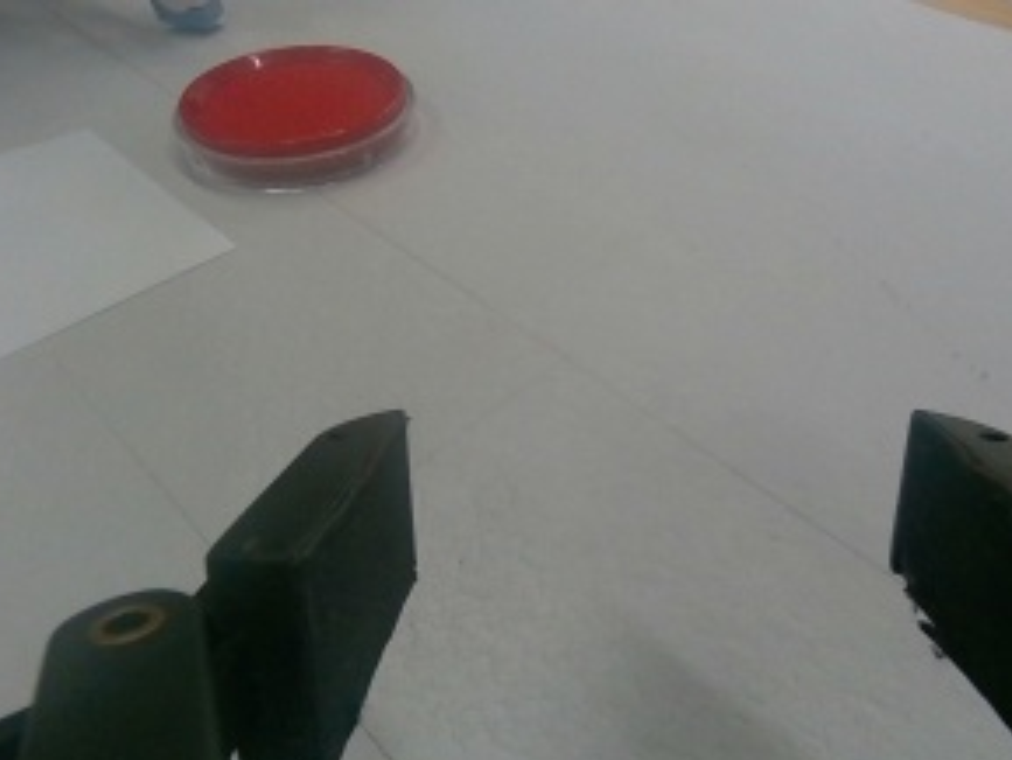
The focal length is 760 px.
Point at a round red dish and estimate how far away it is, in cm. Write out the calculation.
Position in the image: (292, 113)
Opposite edges: (180, 115), (407, 115)
Size in pixels = 407 − 180 = 227 px
Actual size ≈ 7.4 cm
Distance from the camera = focal length × actual size ÷ size in pixels = 760 × 7.4 ÷ 227 = 24.8 cm
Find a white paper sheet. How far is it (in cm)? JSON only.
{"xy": [8, 246], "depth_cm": 22.3}
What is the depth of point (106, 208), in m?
0.24
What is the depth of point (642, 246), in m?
0.23
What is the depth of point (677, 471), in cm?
17.3
